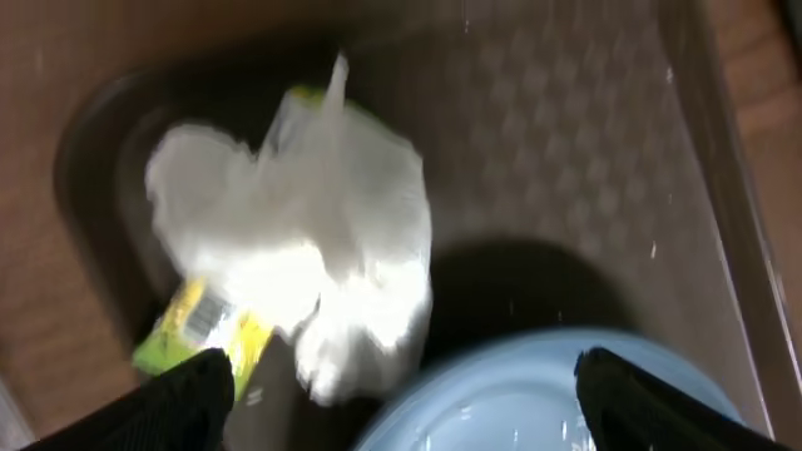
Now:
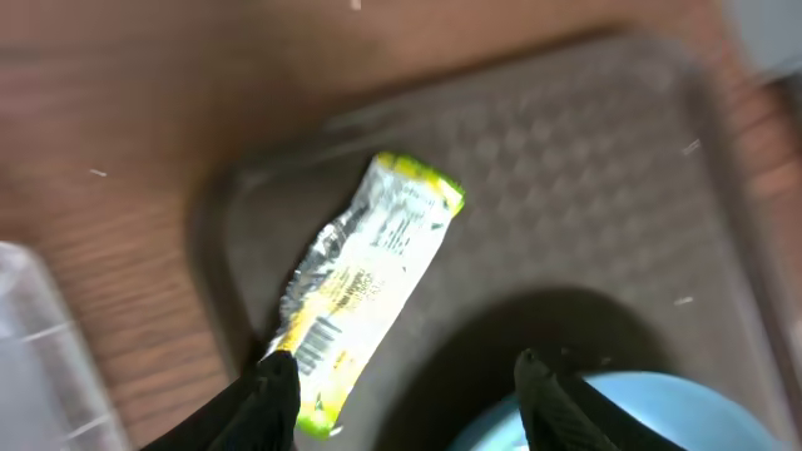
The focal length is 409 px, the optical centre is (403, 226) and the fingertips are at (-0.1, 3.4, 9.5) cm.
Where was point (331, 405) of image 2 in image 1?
[241, 364]
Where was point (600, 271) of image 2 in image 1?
[558, 220]
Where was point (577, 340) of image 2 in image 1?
[528, 295]
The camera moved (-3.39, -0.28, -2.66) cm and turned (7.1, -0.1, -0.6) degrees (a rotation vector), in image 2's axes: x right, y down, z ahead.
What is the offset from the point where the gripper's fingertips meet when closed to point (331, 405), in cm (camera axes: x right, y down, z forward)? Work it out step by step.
In image 1: (241, 364)
Lens distortion: small
Corrected for the turn = (241, 364) rotated by (-7.1, 0.1, 0.6) degrees = (232, 421)
Shift in x = 232 − 331 = -99 px
Pixels from centre = 232 − 403 = -171 px
Depth = (focal length × move right − pixels from centre × move ahead) / shift = (409 × (-3.39) − (-171) × (-2.66)) / (-99) = (-1386.51 − 454.86) / (-99) = -1841.37 / (-99) = 18.6 cm
Right of the camera = (x − centre x) × depth / focal length = (331 − 403) × 18.6 / 409 = -3.3 cm
Down from the camera = (y − centre y) × depth / focal length = (405 − 226) × 18.6 / 409 = 8.1 cm
From the fingertips = (right, down, depth) − fingertips = (-3.3, 8.1, 18.6) − (-0.1, 3.4, 9.5) = (-3.2, 4.7, 9.1) cm
If I closed now, would that point be between the fingertips? no
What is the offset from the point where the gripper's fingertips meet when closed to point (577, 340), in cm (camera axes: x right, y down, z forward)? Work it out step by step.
In image 1: (528, 295)
Lens distortion: small
Corrected for the turn = (528, 295) rotated by (-7.1, 0.1, 0.6) degrees = (531, 350)
Shift in x = 531 − 577 = -46 px
Pixels from centre = 531 − 403 = 128 px
Depth = (focal length × move right − pixels from centre × move ahead) / shift = (409 × (-3.39) − 128 × (-2.66)) / (-46) = (-1386.51 − (-340.48)) / (-46) = -1046.03 / (-46) = 22.7 cm
Right of the camera = (x − centre x) × depth / focal length = (577 − 403) × 22.7 / 409 = 9.7 cm
Down from the camera = (y − centre y) × depth / focal length = (340 − 226) × 22.7 / 409 = 6.3 cm
From the fingertips = (right, down, depth) − fingertips = (9.7, 6.3, 22.7) − (-0.1, 3.4, 9.5) = (9.8, 2.9, 13.2) cm
If I closed now, would that point be between the fingertips? no
